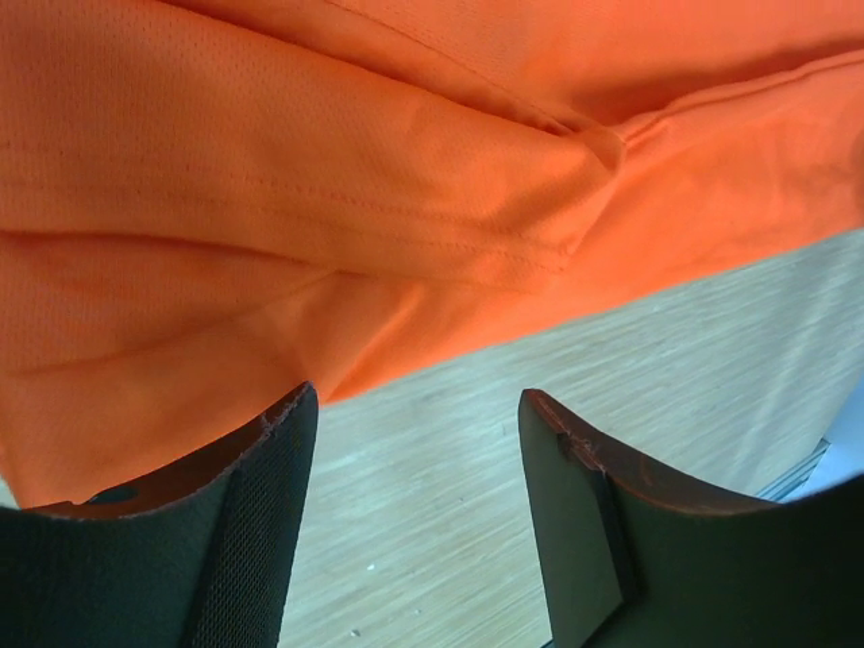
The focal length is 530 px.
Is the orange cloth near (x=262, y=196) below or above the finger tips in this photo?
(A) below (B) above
B
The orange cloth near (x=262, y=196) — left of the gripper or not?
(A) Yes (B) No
A
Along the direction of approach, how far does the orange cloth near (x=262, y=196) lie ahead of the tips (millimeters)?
24 millimeters
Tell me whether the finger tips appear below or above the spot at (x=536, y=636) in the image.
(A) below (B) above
B
